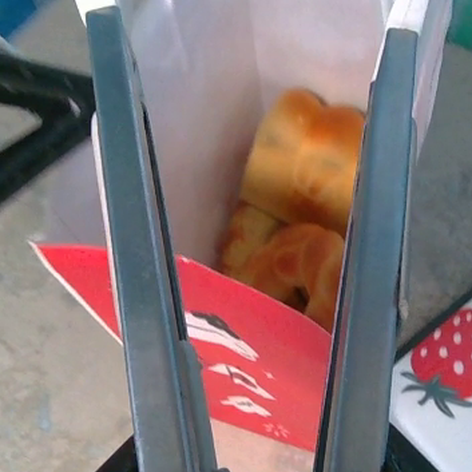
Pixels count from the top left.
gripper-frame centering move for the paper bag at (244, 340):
left 0.8 cm; down 5.2 cm
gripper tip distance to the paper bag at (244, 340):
11.9 cm
